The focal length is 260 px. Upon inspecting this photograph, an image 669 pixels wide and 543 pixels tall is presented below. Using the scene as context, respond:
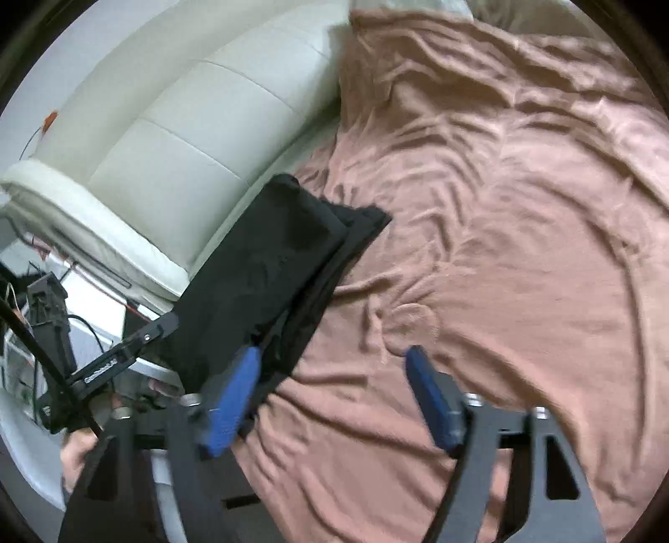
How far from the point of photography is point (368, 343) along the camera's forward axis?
0.765 feet

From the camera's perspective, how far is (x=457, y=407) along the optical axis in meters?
0.069

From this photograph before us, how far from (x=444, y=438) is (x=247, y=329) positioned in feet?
0.996

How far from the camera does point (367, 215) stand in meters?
0.322

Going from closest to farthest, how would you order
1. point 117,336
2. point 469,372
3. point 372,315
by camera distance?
1. point 469,372
2. point 372,315
3. point 117,336

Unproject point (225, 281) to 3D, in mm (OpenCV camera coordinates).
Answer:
(-184, 5, 428)

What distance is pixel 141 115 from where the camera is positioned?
40.2 cm

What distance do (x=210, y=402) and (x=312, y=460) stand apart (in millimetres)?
170

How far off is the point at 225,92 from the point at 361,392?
2.190ft

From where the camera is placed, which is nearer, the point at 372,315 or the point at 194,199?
the point at 372,315

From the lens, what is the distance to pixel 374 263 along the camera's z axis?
28.2 cm

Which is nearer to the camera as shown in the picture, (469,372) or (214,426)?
(214,426)

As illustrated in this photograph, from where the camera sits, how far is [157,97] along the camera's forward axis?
41.0 centimetres

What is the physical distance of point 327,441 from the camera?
0.194m

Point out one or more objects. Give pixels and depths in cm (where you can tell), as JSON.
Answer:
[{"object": "bare sheet", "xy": [502, 251], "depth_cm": 20.5}, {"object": "garment", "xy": [272, 259]}]

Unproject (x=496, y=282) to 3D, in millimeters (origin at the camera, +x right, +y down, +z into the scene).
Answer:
(145, 4, 195)

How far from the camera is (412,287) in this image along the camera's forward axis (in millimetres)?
244

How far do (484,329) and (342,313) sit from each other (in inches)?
5.59
